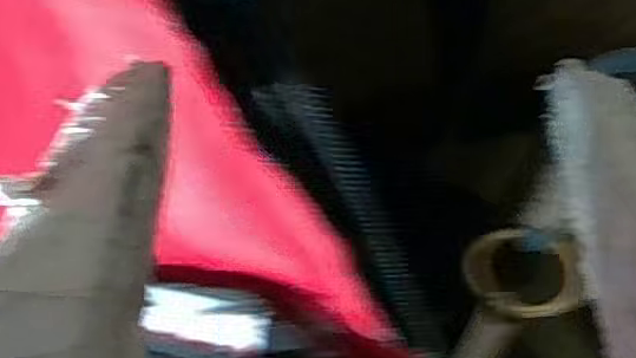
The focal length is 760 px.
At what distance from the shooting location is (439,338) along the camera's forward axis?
7.73 inches

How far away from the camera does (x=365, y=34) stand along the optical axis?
33.6 centimetres

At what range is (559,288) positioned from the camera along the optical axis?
0.209 meters

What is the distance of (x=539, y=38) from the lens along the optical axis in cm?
30.1

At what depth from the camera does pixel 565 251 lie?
21.2 cm

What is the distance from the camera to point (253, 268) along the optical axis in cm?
23.0

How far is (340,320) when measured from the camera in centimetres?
22.0

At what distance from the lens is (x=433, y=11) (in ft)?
1.039
